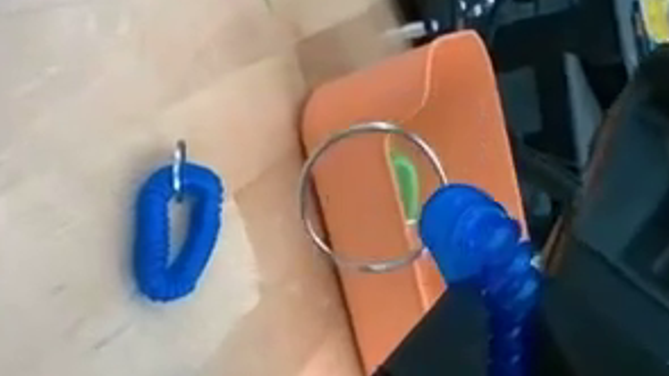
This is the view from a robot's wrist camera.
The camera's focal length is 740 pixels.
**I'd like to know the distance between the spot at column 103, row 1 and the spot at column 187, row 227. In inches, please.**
About 3.5 in, straight-line.

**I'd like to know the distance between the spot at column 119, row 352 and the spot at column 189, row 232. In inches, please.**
About 2.2 in, straight-line.

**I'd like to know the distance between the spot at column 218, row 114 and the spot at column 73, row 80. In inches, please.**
About 3.2 in, straight-line.

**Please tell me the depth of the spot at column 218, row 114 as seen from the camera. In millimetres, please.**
Close to 327 mm.

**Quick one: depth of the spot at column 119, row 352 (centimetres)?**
25.4 cm from the camera.

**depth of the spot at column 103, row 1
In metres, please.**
The camera is 0.273 m from the spot at column 103, row 1.

